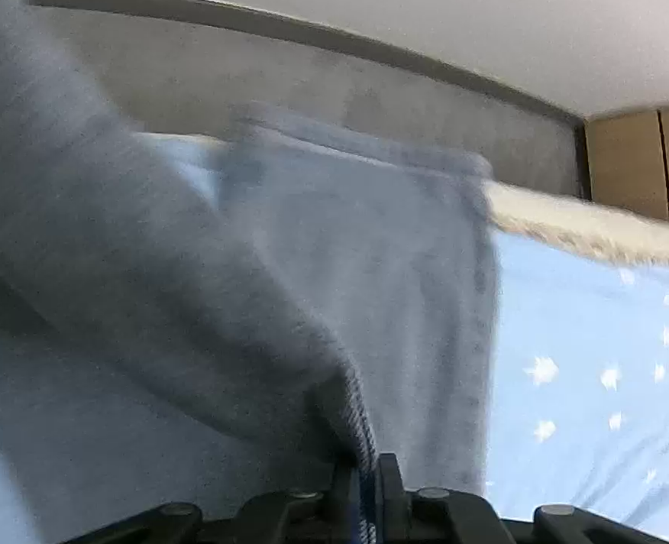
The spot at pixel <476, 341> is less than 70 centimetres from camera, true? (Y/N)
Y
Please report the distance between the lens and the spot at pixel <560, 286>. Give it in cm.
~50.5 centimetres
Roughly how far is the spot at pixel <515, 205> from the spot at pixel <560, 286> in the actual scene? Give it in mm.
~88 millimetres
